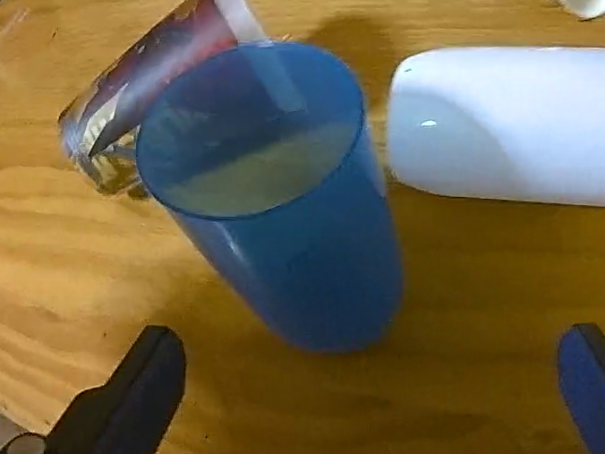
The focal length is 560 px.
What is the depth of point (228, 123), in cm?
15.5
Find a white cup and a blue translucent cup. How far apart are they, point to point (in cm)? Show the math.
White cup: pixel (477, 121), depth ≈ 19.9 cm
Blue translucent cup: pixel (258, 153), depth ≈ 14.6 cm
Offset in the image plane ≈ 7.0 cm
Depth offset = 19.9 − 14.6 = 5.3 cm
Straight-line distance = √(offset in the image plane² + depth offset²) = √(7.0² + 5.3²) = 8.8 cm
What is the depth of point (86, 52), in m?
0.388
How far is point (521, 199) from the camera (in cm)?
21.4
